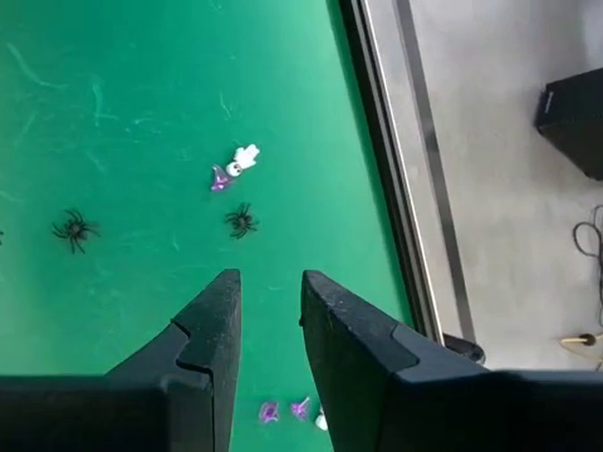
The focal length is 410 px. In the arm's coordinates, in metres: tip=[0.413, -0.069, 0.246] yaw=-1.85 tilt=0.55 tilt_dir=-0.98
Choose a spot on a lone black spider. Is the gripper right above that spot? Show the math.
Lone black spider: pixel (243, 220)
Spot straight below the gripper: (144, 260)
Gap right in the image ≈ 0.091 m
Gap up in the image ≈ 0.035 m
Image right, in the arm's axes = (cos(yaw), sin(yaw)) = (cos(-1.85), sin(-1.85)) = (-0.276, -0.961)
Image up, in the arm's axes = (-sin(yaw), cos(yaw)) = (0.961, -0.276)
Move = gap right × image right + gap up × image up = 0.091 × (-0.276, -0.961) + 0.035 × (0.961, -0.276) = (0.009, -0.097) m
Target = tip + move = (0.413, -0.069) + (0.009, -0.097) = (0.422, -0.166) m
Distance to move = √(0.009² + (-0.097)²) = 0.097 m
Lined up (within 0.02 m)? 0.097 ≥ 0.02, so no
